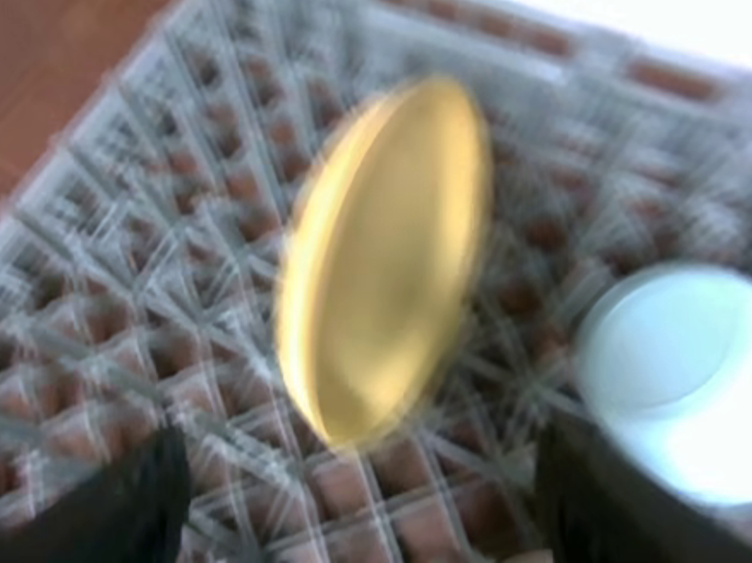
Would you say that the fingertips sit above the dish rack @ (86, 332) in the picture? Nope
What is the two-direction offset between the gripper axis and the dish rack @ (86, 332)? Left by 178mm and down by 138mm
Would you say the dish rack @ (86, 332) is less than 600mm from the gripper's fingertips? Yep
